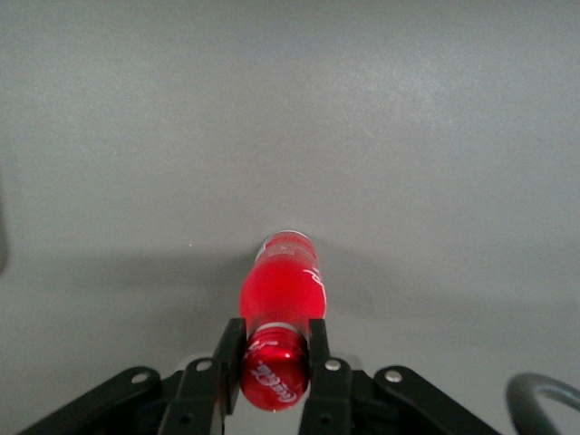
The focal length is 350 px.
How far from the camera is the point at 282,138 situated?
297 millimetres

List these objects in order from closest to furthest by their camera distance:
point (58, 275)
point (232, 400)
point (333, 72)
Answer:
point (232, 400)
point (333, 72)
point (58, 275)

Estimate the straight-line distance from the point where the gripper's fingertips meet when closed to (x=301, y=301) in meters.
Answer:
0.022

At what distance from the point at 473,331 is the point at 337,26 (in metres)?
0.291

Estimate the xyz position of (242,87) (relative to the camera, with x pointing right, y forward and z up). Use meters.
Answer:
(-0.043, 0.292, 0.110)

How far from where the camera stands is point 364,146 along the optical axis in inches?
11.68

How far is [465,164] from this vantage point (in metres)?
0.297

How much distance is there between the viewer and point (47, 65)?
0.292m

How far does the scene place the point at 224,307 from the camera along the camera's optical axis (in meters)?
0.314

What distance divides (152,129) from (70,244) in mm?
127

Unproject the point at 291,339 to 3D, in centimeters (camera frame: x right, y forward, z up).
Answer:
(-0.1, 13.0, -4.5)

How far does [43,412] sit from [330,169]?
1.153 ft

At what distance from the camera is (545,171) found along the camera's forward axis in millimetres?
297

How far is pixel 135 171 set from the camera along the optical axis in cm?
30.1

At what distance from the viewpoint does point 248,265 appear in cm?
30.9

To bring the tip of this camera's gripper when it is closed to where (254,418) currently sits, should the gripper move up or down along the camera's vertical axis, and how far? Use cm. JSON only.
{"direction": "down", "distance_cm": 13.5}

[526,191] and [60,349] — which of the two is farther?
[60,349]

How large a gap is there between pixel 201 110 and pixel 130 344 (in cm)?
22.1

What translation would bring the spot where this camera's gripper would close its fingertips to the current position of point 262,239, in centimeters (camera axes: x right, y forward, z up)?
(-1.8, 15.1, 3.4)

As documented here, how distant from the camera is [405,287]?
0.310 m

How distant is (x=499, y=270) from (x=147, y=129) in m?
0.332

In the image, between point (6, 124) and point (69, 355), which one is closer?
point (6, 124)

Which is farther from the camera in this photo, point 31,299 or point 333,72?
point 31,299

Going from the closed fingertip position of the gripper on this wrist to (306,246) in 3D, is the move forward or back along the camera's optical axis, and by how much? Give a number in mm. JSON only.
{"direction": "forward", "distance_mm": 109}

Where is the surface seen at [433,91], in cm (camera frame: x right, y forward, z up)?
(11.7, 29.1, 10.6)

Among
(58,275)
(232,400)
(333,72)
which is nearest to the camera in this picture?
(232,400)

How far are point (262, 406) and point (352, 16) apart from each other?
0.289m
